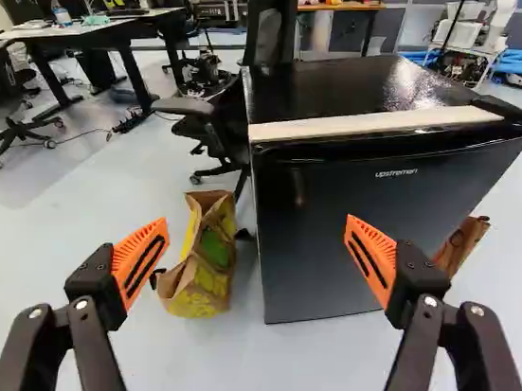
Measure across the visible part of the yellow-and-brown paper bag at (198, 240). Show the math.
Physical span ≈ 47.0 cm
Edge pixels: (185, 318), (207, 192)
Span in pixels = √((207 − 185)² + (318 − 192)²) = 128 px
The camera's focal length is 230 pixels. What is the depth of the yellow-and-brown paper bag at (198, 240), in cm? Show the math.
Depth = focal length × physical span / span in pixels = 230 × 47.0 / 128 = 84.5 cm
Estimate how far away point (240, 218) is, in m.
1.208
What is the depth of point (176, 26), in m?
2.216
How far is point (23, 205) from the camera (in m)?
1.399
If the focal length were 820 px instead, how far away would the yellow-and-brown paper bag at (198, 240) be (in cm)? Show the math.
Depth = focal length × physical span / span in pixels = 820 × 47.0 / 128 = 301.1 cm
